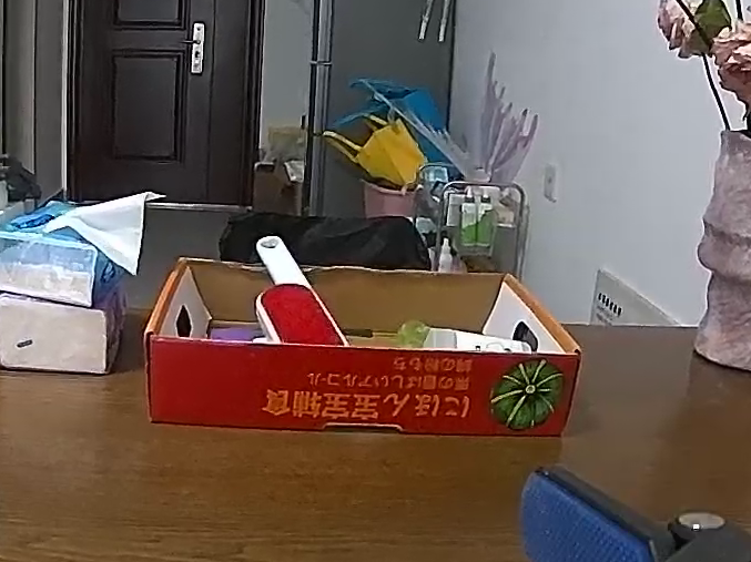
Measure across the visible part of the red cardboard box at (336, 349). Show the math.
Real size ≈ 32.4 cm
Edges: (146, 341), (579, 361)
Size in pixels = √((579 − 146)² + (361 − 341)²) = 433 px
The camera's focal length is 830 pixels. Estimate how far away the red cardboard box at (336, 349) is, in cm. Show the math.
Depth = focal length × real size / size in pixels = 830 × 32.4 / 433 = 62.1 cm
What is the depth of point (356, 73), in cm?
321.6
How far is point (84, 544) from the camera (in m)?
0.453
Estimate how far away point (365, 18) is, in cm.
316.2
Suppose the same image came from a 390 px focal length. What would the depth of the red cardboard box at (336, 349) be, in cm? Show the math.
Depth = focal length × real size / size in pixels = 390 × 32.4 / 433 = 29.2 cm
